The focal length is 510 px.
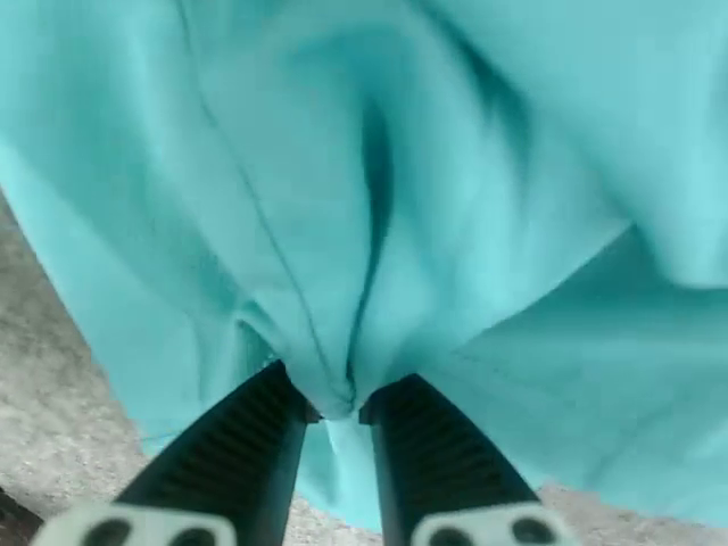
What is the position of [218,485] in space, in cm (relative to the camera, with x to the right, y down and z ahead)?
(-2.5, 3.4, 8.3)

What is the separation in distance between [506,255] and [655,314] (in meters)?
0.036

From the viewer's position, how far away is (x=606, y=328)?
0.368 feet

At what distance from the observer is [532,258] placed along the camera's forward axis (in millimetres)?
101

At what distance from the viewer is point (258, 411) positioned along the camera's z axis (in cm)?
10.3

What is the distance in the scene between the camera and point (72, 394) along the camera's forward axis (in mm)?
153

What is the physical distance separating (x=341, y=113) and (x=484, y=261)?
0.129 ft

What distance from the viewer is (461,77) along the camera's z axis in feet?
0.263

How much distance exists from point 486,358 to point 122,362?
0.308ft

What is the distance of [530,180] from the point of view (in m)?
0.092

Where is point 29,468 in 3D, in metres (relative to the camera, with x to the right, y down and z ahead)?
(-0.126, 0.071, 0.187)

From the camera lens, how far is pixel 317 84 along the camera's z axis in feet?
0.274

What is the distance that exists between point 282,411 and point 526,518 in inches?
2.06

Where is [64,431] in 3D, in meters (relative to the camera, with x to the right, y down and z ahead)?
(-0.101, 0.052, 0.167)

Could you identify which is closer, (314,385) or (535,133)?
(535,133)

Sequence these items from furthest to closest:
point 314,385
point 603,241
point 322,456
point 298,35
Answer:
point 322,456
point 314,385
point 603,241
point 298,35

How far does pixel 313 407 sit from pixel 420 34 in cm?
8.1

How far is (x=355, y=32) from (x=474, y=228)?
0.132 feet

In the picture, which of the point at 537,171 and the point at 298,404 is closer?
the point at 537,171

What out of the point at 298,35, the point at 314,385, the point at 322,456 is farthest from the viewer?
the point at 322,456

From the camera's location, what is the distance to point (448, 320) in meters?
0.112

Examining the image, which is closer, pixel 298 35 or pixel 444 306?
pixel 298 35

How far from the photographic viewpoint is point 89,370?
0.470 feet
